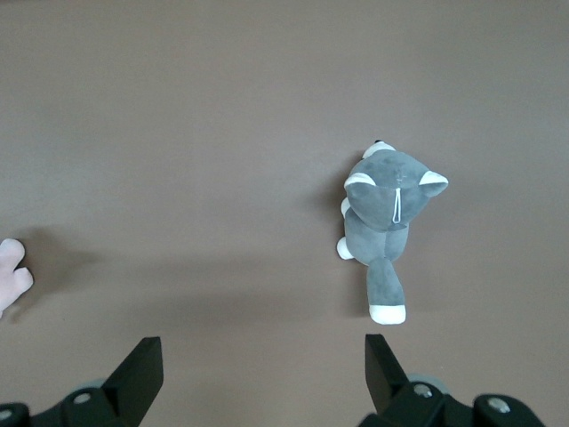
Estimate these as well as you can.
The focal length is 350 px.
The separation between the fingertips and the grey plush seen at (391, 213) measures 34.9 cm.
